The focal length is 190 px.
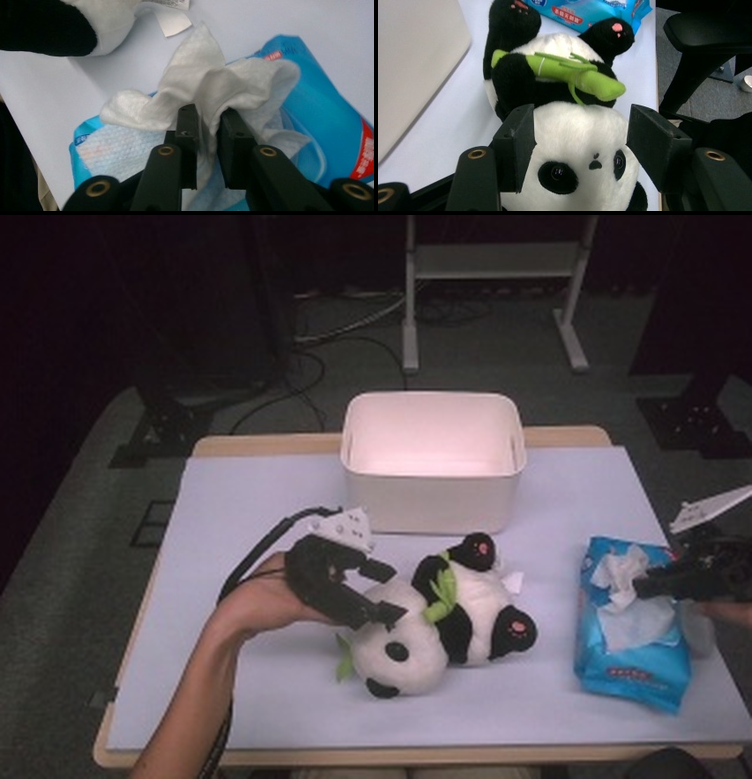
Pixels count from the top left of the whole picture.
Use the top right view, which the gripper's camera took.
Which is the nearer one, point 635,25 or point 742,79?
point 635,25

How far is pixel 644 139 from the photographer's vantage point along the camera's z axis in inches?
3.53

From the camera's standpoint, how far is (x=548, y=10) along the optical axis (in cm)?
34.3

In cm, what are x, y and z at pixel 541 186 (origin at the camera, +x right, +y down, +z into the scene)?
(-1.6, 5.7, 13.3)

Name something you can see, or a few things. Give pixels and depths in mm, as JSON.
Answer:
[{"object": "green bamboo stalk", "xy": [575, 75], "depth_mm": 154}]

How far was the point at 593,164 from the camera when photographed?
13.3cm

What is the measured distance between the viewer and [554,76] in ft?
0.54

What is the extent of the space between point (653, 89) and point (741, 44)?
7.62 inches

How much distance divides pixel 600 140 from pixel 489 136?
0.538 feet

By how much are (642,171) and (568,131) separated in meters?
0.15

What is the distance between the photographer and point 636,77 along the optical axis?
0.31 metres

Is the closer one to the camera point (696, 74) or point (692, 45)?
point (692, 45)

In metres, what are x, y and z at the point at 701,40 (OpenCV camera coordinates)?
(0.235, -0.112, 0.327)

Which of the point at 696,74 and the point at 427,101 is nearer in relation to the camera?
the point at 427,101

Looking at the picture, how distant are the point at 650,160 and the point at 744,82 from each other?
5.011 ft

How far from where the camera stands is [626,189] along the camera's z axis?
146mm

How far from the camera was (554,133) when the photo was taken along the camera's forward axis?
0.14 m

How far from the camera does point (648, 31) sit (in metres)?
0.37
